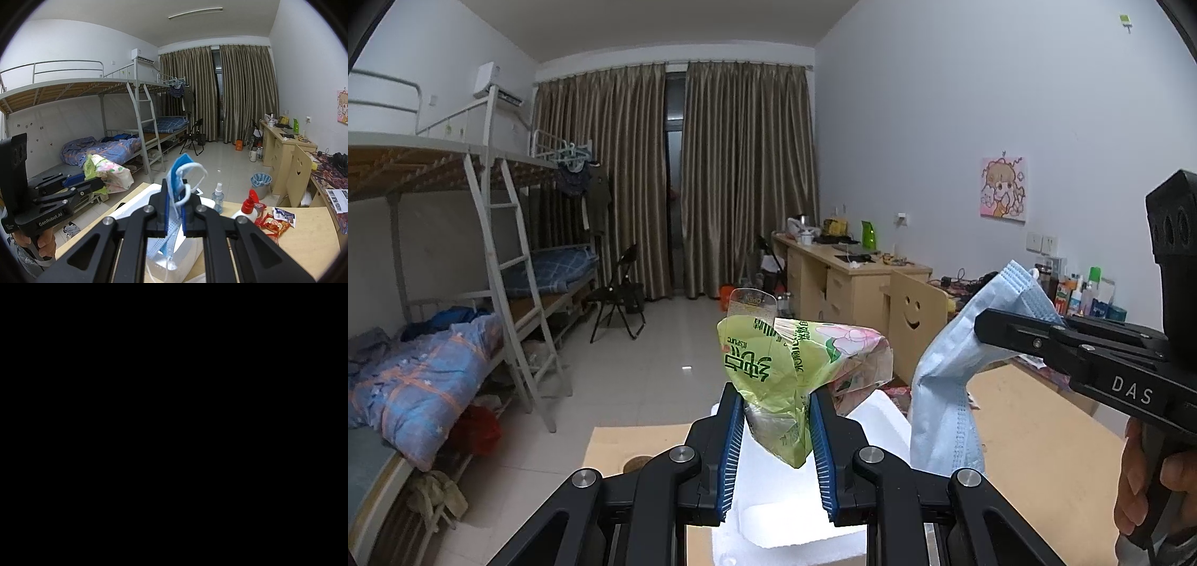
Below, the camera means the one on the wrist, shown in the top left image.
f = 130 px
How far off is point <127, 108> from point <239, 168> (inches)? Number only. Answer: 104.4
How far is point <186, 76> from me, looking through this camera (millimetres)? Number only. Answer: 3359
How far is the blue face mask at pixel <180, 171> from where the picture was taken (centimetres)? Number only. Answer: 9.9
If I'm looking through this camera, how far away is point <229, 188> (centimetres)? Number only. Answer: 165.1
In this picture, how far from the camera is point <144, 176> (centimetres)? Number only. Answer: 209.8
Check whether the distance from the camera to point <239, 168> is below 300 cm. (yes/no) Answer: yes
